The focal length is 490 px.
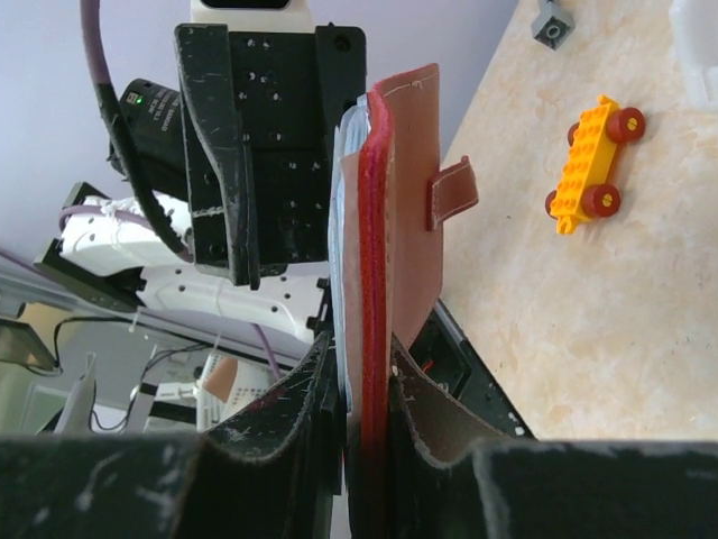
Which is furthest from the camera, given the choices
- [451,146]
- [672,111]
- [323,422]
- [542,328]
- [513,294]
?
[451,146]

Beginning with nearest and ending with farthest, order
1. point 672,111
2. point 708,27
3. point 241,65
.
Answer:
point 241,65, point 708,27, point 672,111

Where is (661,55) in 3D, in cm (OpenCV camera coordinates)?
(24.9, -17.6, 39.0)

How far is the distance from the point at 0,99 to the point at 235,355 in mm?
523

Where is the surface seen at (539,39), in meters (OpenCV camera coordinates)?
(0.207, -0.263, 0.549)

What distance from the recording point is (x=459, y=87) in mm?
776

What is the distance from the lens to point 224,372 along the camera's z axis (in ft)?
3.188

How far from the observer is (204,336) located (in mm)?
863

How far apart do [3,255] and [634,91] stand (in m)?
0.887

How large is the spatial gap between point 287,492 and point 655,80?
1.491 feet

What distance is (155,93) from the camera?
281 mm

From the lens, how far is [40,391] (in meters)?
3.787

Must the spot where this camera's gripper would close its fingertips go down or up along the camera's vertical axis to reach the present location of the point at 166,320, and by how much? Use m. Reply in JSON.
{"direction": "down", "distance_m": 0.067}

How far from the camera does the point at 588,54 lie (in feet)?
1.597

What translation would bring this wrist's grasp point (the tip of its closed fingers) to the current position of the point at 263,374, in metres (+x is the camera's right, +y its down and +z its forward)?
(-0.189, 0.185, 0.812)

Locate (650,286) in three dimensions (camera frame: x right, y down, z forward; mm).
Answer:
(201, 12, 327)

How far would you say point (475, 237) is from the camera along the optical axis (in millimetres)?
584

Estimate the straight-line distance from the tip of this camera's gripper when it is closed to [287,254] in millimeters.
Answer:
82

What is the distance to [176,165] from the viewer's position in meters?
0.279

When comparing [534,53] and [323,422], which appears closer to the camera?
[323,422]

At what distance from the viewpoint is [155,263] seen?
438 millimetres

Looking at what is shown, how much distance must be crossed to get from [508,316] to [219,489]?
45.8 cm

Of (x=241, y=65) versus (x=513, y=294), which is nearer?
(x=241, y=65)

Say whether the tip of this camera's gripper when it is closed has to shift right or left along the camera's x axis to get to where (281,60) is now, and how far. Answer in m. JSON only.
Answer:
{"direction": "left", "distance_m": 0.033}

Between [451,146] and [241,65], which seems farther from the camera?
[451,146]

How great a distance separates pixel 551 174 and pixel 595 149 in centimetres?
9.5

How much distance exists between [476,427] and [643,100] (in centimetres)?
41.7
